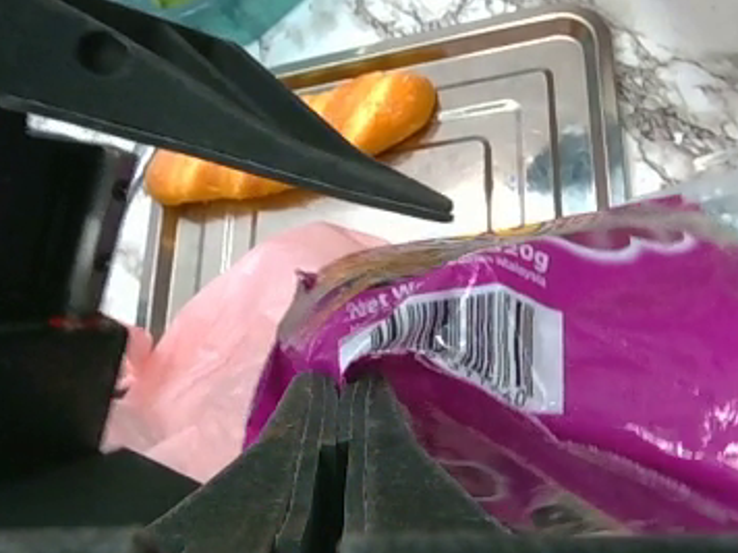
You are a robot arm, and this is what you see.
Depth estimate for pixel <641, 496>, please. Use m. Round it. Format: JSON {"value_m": 0.16}
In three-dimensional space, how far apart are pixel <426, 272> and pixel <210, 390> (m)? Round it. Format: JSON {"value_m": 0.29}
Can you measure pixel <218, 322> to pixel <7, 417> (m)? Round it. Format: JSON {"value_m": 0.27}
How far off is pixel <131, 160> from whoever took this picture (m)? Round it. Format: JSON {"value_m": 0.21}
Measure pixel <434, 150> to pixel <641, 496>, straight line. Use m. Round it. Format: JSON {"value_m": 0.42}
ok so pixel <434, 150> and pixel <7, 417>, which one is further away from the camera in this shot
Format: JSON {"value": "pixel <434, 150>"}
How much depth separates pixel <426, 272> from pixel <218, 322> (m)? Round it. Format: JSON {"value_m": 0.32}
